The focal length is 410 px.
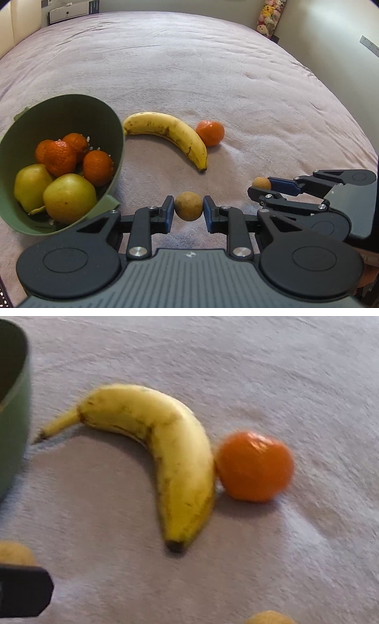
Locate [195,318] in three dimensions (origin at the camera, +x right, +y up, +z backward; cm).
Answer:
(0.1, 16.8, -43.8)

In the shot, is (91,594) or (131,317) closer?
(91,594)

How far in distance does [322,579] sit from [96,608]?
12.3 centimetres

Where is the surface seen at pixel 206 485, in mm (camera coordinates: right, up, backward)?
(10, -9, -235)

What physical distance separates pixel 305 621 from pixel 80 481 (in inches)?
6.61

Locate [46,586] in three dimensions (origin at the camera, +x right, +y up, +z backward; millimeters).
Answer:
(-54, -40, -142)

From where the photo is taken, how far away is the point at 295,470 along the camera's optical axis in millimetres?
267

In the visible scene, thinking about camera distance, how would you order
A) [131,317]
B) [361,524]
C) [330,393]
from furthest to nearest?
1. [131,317]
2. [330,393]
3. [361,524]

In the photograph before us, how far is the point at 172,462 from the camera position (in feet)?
0.803

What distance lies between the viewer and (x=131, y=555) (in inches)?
8.99

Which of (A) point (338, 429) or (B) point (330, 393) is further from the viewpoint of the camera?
(B) point (330, 393)

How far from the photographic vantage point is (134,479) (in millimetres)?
271

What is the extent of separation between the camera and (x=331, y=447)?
11.11 inches

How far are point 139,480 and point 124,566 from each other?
0.065 meters

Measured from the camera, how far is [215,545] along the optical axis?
229mm

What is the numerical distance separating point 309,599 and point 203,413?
0.165 metres

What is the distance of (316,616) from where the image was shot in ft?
0.637

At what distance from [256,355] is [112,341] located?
0.145m

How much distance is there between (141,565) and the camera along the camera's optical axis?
0.224 m

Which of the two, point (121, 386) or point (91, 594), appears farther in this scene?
point (121, 386)

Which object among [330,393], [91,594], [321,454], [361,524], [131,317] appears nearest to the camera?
[91,594]

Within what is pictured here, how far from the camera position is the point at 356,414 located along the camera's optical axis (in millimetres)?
309

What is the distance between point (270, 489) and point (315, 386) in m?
0.143
